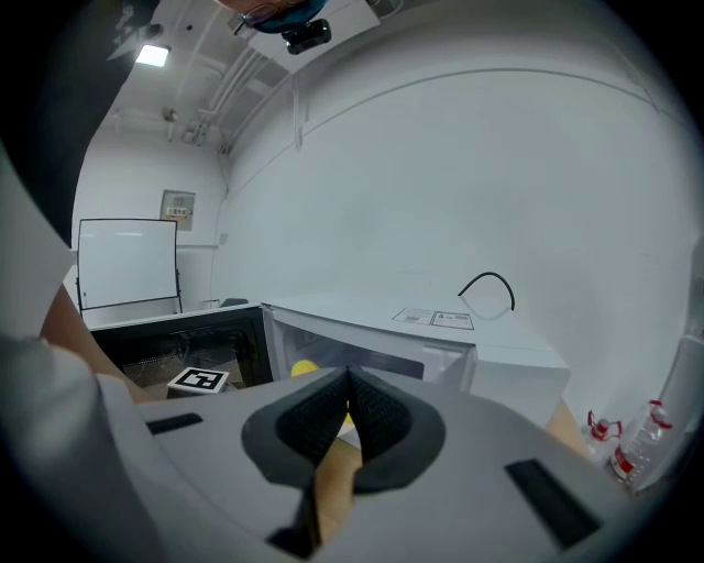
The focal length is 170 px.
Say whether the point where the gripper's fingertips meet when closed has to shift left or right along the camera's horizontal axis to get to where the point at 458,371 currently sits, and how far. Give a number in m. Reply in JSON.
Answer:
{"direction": "right", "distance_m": 0.100}

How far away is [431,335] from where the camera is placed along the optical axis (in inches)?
5.31

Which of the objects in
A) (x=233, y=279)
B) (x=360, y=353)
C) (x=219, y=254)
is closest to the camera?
(x=360, y=353)

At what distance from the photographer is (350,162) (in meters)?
0.773

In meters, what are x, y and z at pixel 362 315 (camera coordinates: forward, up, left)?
(0.211, -0.043, -0.013)

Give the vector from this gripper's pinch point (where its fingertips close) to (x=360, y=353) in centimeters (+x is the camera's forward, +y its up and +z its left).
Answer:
(35.7, -15.8, -3.0)

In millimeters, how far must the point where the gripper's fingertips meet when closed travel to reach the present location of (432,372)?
93

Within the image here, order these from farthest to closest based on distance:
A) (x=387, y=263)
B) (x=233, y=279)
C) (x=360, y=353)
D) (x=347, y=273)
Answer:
(x=233, y=279) → (x=347, y=273) → (x=387, y=263) → (x=360, y=353)

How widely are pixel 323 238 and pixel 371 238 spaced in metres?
0.292

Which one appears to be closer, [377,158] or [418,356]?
[418,356]

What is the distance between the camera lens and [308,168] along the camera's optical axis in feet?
3.093

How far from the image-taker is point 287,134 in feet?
3.512

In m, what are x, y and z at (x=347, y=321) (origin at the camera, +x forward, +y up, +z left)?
(0.187, -0.046, 0.006)

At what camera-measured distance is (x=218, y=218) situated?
183.7 centimetres

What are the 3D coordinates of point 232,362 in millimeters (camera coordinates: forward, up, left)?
(243, -145, 215)

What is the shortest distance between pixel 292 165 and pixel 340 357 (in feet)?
4.223

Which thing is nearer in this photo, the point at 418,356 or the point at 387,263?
the point at 418,356

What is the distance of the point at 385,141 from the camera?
65.9 cm

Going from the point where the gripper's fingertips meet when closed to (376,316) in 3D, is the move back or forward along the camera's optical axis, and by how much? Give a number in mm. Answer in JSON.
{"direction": "forward", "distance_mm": 95}

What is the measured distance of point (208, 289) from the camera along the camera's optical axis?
1.796 meters

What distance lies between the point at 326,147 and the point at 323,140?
0.079 meters

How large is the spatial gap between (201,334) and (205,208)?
2531 millimetres

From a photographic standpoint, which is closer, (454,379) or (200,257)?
(454,379)

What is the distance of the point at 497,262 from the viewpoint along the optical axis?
47.8cm

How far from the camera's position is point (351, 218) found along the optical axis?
0.792m

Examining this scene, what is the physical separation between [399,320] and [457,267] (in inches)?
20.30

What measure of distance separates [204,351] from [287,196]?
1145mm
